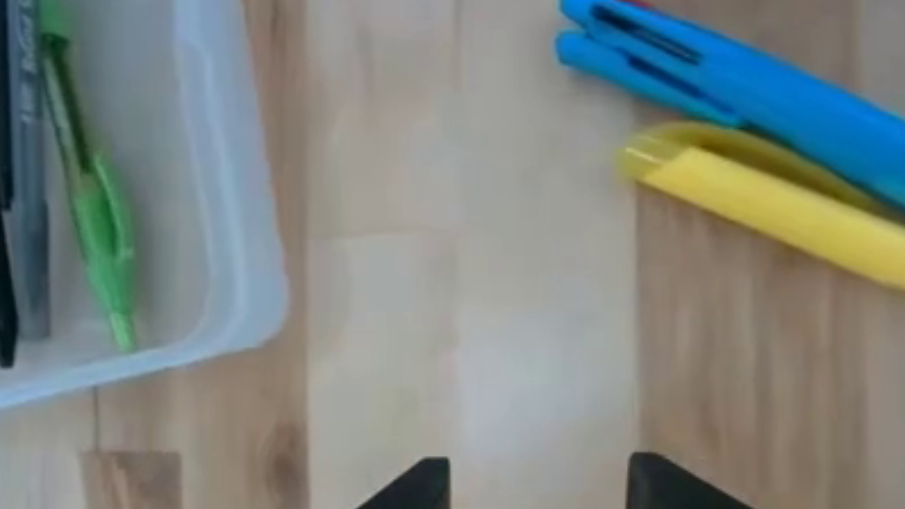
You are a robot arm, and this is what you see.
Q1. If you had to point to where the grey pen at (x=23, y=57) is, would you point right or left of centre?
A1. left

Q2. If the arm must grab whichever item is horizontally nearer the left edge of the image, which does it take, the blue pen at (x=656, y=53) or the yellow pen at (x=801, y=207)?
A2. the blue pen

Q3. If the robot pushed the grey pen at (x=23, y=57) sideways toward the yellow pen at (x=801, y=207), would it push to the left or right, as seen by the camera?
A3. right

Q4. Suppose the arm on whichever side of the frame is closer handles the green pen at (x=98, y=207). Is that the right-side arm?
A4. no

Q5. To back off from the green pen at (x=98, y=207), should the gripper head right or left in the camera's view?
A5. right

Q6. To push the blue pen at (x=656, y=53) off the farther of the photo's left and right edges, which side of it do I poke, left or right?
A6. right

